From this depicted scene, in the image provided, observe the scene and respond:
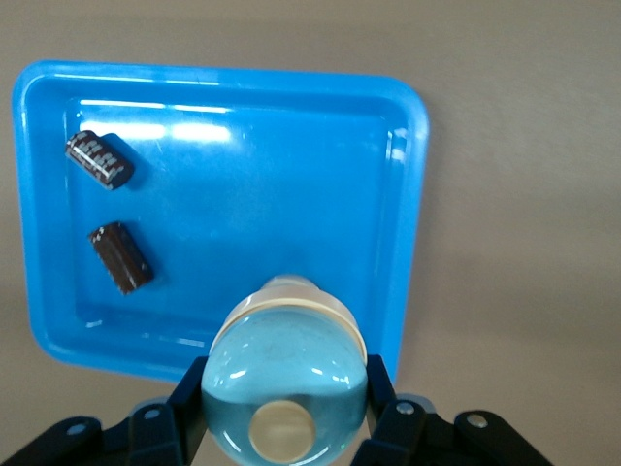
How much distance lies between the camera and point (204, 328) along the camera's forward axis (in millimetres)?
351

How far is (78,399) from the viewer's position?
1.285ft

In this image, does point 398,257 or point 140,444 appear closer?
point 140,444

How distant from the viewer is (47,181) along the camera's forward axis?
330 millimetres

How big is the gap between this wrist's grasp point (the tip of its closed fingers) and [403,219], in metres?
0.152

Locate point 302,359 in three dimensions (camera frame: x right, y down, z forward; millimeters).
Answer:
(-3, 38, 115)

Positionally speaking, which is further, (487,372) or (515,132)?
(487,372)

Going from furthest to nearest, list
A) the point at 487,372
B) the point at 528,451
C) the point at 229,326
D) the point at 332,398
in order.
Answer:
1. the point at 487,372
2. the point at 229,326
3. the point at 332,398
4. the point at 528,451

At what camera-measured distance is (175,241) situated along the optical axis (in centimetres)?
33.7

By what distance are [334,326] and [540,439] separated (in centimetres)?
31.1

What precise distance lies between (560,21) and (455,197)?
14.0 centimetres

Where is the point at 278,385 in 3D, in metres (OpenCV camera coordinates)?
(-0.010, 0.045, 0.112)

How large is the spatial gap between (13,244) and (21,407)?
18.4cm

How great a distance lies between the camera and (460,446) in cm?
10.1

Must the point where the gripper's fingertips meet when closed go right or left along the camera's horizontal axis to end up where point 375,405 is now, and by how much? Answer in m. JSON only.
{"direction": "right", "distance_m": 0.031}

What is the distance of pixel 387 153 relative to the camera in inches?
11.57

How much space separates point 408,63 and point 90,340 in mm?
378

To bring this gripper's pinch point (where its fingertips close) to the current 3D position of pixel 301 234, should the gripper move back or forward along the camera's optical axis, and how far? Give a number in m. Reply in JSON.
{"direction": "forward", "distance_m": 0.154}

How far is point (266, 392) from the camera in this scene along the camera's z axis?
0.112 meters

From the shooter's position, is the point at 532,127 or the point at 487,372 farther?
the point at 487,372

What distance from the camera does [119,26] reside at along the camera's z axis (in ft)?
1.012

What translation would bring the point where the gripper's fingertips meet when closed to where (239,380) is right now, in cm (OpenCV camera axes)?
(-1.2, -1.5, -4.9)

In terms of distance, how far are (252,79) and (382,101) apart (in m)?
0.095

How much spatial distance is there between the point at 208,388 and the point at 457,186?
24.3cm

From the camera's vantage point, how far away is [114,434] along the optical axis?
0.110 m

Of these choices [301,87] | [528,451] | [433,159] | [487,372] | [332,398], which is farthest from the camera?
[487,372]

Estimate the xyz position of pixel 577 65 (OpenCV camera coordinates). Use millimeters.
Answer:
(189, -121, 266)
